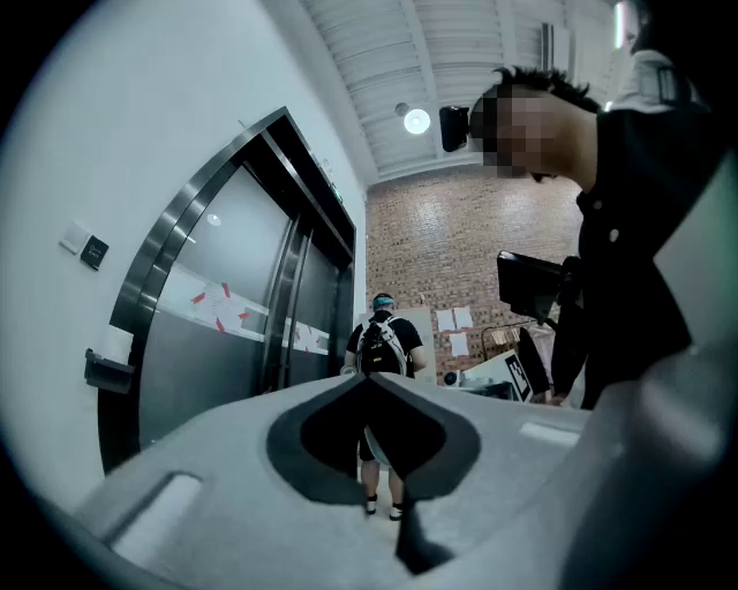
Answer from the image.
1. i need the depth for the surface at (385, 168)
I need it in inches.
It's about 171.0 in away.
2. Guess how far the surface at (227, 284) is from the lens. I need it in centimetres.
I'd estimate 91.3 cm.
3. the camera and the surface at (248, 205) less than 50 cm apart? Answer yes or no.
No.
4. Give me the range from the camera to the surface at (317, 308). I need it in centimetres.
Roughly 187.1 cm from the viewpoint.
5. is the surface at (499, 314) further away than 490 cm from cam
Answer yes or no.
No.
